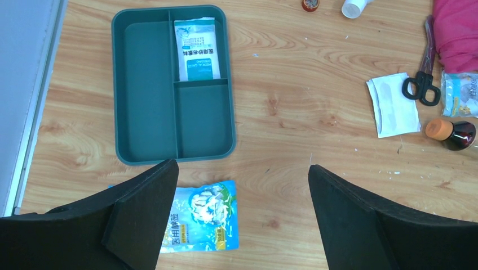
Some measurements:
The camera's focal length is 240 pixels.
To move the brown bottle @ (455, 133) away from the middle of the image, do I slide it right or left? right
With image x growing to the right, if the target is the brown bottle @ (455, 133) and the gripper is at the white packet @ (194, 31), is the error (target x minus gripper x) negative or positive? positive
